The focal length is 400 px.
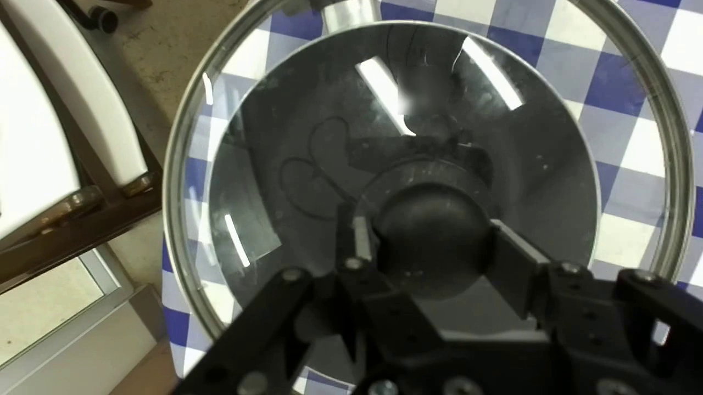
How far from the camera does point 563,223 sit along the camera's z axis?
18.6cm

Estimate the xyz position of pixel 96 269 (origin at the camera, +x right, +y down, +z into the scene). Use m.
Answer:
(-0.755, 0.211, 1.194)

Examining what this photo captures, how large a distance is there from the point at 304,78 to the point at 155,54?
3.490ft

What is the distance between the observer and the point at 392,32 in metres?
0.185

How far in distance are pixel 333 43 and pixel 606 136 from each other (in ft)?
0.835

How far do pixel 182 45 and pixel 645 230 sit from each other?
3.559 feet

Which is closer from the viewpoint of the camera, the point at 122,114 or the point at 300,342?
the point at 300,342

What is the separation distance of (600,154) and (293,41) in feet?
0.876

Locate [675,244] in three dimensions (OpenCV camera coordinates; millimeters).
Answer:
(149, 22, 186)

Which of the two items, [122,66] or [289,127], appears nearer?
[289,127]

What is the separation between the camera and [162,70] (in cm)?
107.9

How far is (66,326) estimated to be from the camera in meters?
1.014

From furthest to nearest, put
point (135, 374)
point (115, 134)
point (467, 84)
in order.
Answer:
1. point (135, 374)
2. point (115, 134)
3. point (467, 84)

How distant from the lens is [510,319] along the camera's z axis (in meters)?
0.194

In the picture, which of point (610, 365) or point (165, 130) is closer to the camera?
point (610, 365)

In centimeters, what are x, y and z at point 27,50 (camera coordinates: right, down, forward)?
(-51.4, -23.5, 64.1)

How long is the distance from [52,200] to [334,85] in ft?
1.817

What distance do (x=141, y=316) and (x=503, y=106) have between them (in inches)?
48.68

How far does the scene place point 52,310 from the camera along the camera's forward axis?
127.4cm

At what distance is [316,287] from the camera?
0.399 ft

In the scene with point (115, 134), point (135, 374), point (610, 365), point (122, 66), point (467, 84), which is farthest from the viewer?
point (122, 66)

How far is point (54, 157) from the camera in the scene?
55.9 centimetres

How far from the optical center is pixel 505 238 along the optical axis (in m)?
0.147
